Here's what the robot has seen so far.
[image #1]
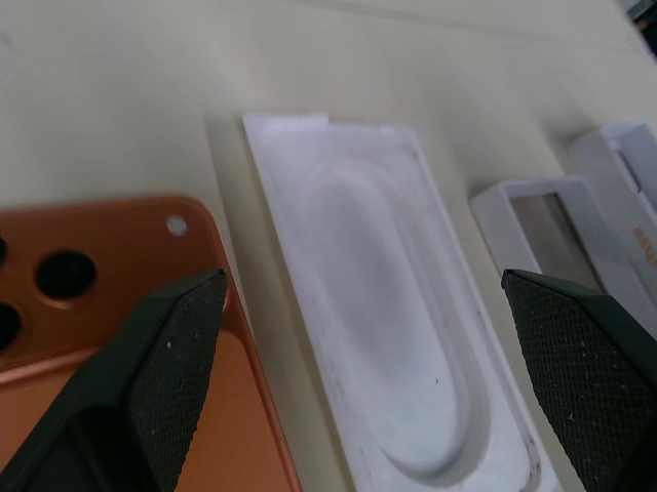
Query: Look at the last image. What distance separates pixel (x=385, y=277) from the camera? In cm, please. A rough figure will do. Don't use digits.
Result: eighteen centimetres
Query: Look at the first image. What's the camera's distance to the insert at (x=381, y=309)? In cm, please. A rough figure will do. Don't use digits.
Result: seventeen centimetres
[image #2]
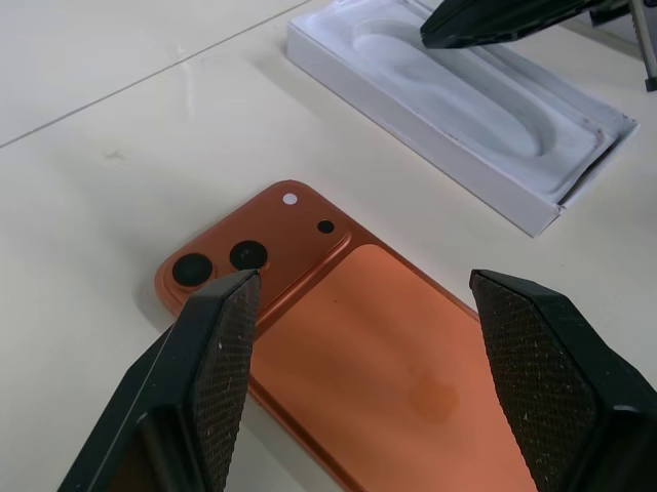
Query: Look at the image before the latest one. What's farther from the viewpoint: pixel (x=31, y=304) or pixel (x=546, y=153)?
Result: pixel (x=546, y=153)
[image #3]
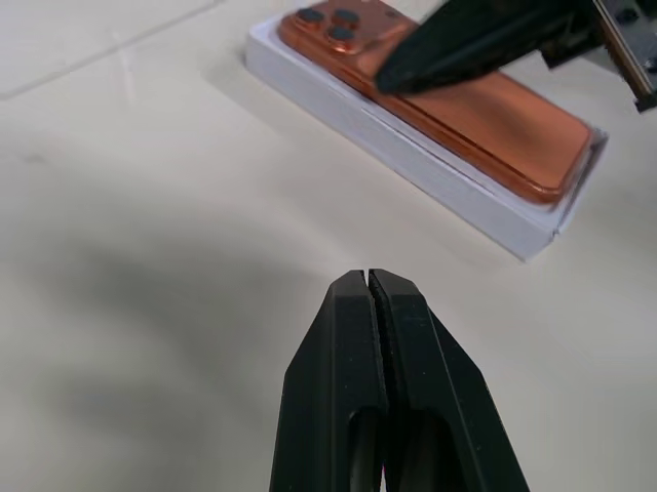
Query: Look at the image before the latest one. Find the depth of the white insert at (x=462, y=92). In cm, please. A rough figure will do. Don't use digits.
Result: twenty-four centimetres
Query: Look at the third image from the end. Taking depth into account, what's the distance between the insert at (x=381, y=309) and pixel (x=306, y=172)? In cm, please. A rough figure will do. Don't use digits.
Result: seven centimetres
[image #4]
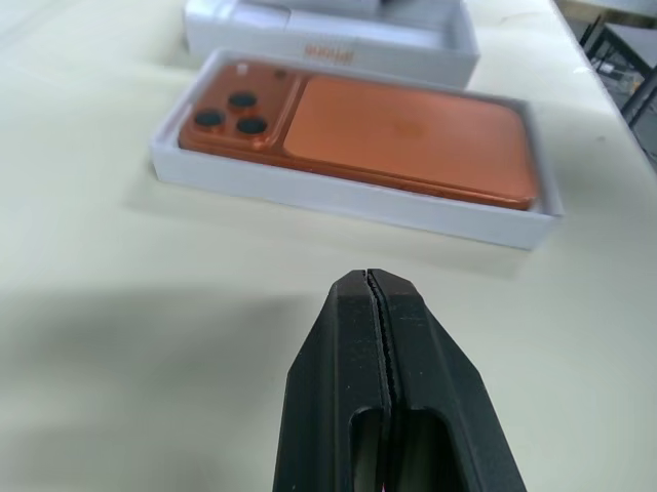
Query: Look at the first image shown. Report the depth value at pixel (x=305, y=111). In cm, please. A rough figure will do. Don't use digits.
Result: twenty centimetres
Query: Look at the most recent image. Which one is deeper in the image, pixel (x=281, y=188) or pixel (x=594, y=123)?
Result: pixel (x=594, y=123)
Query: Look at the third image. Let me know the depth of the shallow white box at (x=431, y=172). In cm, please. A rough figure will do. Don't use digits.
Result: nineteen centimetres
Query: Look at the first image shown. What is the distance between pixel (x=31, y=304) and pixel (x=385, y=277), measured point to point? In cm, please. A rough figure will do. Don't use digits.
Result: thirteen centimetres
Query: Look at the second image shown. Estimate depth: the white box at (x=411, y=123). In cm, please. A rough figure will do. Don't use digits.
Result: twenty centimetres
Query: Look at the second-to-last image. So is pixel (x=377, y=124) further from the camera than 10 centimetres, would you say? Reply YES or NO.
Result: YES
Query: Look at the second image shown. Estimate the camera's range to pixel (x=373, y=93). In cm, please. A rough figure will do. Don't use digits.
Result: twenty-one centimetres
